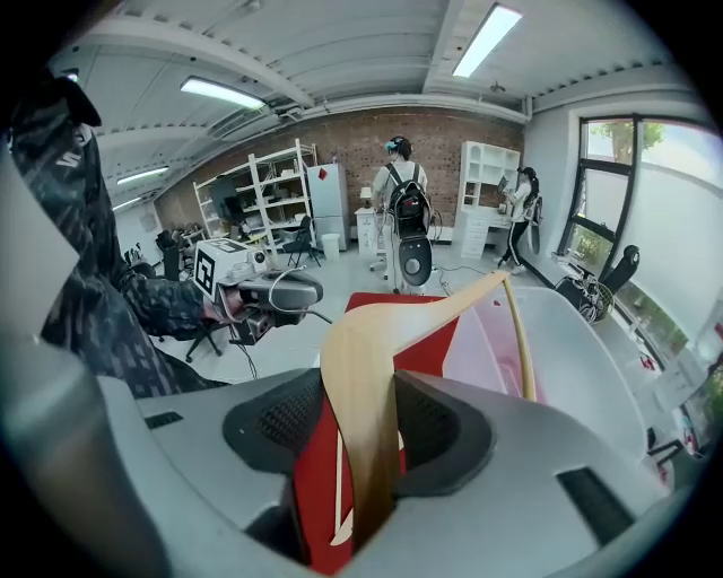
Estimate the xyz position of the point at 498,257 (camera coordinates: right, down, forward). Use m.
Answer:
(2.792, -0.597, 2.868)

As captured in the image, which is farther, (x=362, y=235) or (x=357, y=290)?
(x=362, y=235)

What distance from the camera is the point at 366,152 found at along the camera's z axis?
287.6 cm

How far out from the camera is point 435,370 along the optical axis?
1.379 feet

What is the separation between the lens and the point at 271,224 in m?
3.513

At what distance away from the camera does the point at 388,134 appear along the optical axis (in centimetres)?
261.0

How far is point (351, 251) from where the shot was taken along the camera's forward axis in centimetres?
348.7

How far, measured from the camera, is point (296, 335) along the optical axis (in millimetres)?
1711

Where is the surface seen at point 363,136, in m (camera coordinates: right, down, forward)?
(0.067, -2.961, 2.698)

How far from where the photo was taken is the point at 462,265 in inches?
106.62

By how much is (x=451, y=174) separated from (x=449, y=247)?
151.0cm

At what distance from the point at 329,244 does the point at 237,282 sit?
3018 millimetres

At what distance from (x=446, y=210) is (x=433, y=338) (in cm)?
359.4

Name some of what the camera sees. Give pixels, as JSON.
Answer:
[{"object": "pale wooden clothes hanger", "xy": [365, 361]}]

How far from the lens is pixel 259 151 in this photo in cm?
308.5

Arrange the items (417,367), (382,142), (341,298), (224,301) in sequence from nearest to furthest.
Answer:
(224,301)
(417,367)
(341,298)
(382,142)

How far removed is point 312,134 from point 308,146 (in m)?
0.251

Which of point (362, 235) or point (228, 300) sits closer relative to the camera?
point (228, 300)
